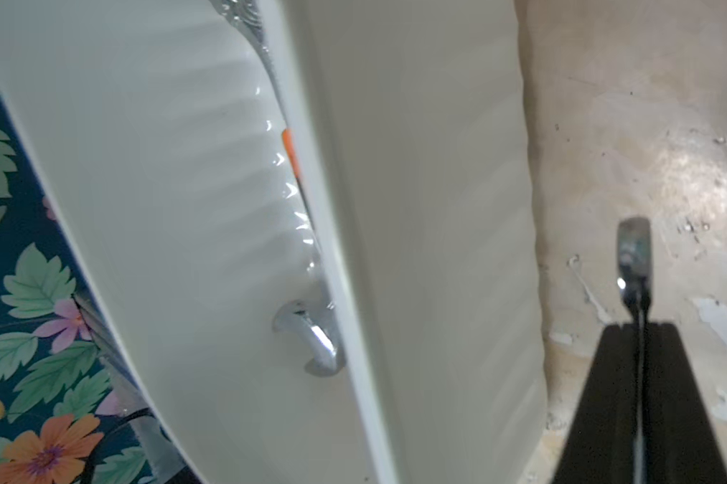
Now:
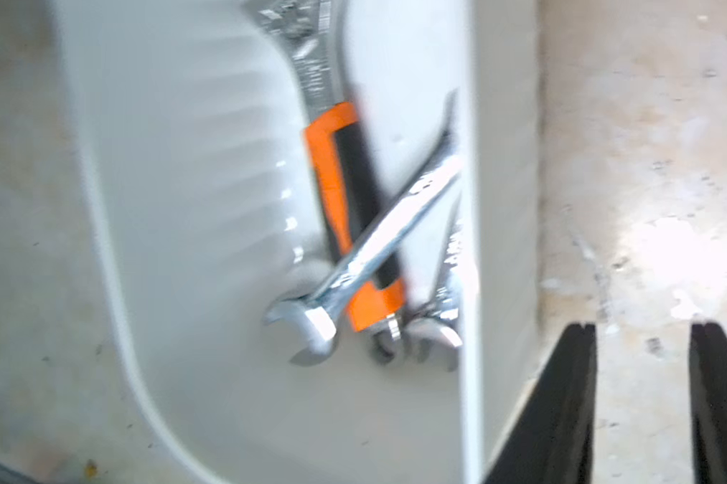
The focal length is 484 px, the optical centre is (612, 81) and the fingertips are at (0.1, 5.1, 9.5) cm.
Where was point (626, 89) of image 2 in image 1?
[645, 118]
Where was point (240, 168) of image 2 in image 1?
[234, 168]
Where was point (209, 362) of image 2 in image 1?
[218, 372]
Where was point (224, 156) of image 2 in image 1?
[213, 157]
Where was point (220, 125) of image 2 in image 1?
[202, 124]
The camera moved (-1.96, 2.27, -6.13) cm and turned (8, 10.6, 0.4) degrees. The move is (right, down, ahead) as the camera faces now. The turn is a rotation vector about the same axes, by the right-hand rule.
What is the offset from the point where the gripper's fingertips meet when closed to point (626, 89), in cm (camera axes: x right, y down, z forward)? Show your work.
Match in image 1: (645, 118)
Lens distortion: small
Without the rotation = (645, 118) rotated by (-8, -10.6, -0.4) degrees = (555, 188)
Parallax in y = 188 - 89 = 99 px
Pixels from centre = 188 - 81 = 107 px
Depth = (focal length * move down - pixels from centre * move ahead) / parallax = (484 * 2.27 - 107 * (-6.13)) / 99 = (1098.68 - (-655.91)) / 99 = 1754.59 / 99 = 17.7 cm
Right of the camera = (x - centre x) * depth / focal length = (626 - 612) * 17.7 / 484 = 0.5 cm
Down from the camera = (y - centre y) * depth / focal length = (89 - 81) * 17.7 / 484 = 0.3 cm
From the fingertips = (right, down, depth) - fingertips = (0.5, 0.3, 17.7) - (0.1, 5.1, 9.5) = (0.4, -4.8, 8.2) cm
Would closing now pinch that exact spot? no
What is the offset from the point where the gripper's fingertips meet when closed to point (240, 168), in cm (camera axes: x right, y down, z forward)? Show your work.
Match in image 1: (234, 168)
Lens distortion: small
Without the rotation = (234, 168) rotated by (-8, -10.6, -0.4) degrees = (43, 269)
Parallax in x = 43 - 240 = -197 px
Pixels from centre = 43 - 612 = -569 px
Depth = (focal length * move right - pixels from centre * move ahead) / parallax = (484 * (-1.96) - (-569) * (-6.13)) / (-197) = (-948.64 - 3487.97) / (-197) = -4436.61 / (-197) = 22.5 cm
Right of the camera: about -17.4 cm
Down from the camera: about 3.8 cm
From the fingertips = (right, down, depth) - fingertips = (-17.4, 3.8, 22.5) - (0.1, 5.1, 9.5) = (-17.5, -1.3, 13.0) cm
Would closing now pinch that exact spot? no
